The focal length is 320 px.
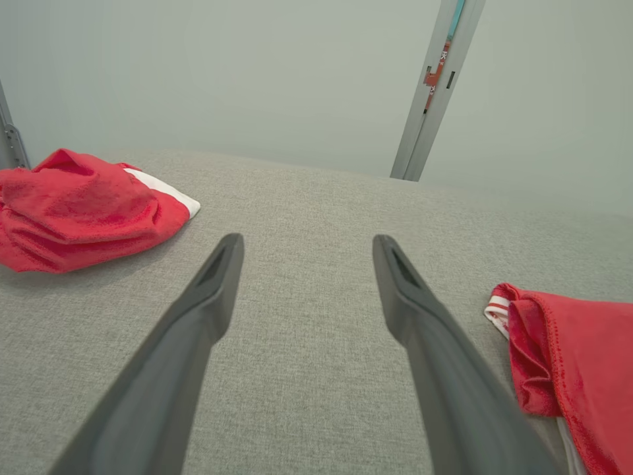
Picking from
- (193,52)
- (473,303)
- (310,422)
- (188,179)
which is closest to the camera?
(310,422)

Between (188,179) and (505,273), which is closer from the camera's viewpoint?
(505,273)

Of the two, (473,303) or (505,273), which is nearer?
(473,303)

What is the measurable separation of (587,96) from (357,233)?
27.98 inches

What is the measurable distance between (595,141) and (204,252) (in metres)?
0.902

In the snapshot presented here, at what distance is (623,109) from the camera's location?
2.290 ft

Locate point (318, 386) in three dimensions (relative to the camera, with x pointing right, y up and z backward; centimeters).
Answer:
(0.1, -9.4, -20.4)

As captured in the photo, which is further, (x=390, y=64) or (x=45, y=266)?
(x=390, y=64)

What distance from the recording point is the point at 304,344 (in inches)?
8.79

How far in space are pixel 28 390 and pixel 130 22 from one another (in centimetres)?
73.0

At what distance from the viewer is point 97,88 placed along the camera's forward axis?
2.270 feet

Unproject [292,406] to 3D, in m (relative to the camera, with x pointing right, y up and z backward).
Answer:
(-0.014, -0.101, -0.193)

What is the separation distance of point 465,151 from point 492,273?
540 millimetres

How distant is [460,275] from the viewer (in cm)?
30.5

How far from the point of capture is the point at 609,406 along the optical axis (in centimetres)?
19.7

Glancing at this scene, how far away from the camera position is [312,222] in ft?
1.110

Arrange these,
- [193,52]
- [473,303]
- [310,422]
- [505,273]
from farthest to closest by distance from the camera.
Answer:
[193,52] > [505,273] > [473,303] > [310,422]

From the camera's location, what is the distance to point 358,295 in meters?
0.265

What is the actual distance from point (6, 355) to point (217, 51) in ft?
2.166

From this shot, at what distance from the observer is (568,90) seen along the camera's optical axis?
68.0 centimetres

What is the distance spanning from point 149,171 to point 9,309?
0.227m

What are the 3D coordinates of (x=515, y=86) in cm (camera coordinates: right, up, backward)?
(42.0, 32.0, -68.0)

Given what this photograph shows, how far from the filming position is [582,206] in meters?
0.832
